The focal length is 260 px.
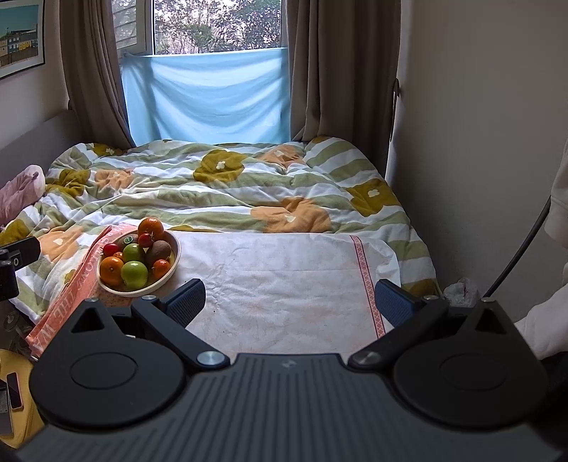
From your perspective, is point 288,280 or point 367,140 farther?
point 367,140

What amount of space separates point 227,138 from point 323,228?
1087mm

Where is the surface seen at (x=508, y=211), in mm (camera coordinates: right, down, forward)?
(670, -23, 595)

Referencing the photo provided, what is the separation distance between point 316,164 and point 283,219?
19.20 inches

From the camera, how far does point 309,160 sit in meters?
1.338

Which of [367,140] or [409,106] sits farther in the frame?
[367,140]

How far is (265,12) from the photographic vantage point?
1.250 metres

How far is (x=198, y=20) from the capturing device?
1248 mm

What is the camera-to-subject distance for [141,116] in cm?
155.3

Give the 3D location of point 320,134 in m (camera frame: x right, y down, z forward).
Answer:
(0.179, -0.456, 1.388)

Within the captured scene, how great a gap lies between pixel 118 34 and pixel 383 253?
201.9 cm

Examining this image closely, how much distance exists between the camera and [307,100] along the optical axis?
4.226 ft

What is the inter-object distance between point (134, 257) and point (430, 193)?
1150 millimetres

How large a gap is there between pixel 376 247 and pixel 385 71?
3.942 ft

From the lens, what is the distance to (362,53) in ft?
3.973

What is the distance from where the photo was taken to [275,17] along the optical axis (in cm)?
126.9

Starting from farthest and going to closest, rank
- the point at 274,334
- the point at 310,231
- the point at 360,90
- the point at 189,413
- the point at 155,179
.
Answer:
1. the point at 360,90
2. the point at 155,179
3. the point at 310,231
4. the point at 274,334
5. the point at 189,413

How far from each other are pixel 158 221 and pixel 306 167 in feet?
2.833

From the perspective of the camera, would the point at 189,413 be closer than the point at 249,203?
Yes

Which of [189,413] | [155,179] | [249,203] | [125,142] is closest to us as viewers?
[189,413]

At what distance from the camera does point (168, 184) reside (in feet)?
3.660

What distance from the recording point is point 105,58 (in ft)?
3.719

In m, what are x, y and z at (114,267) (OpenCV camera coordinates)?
(-0.332, 0.093, 0.427)
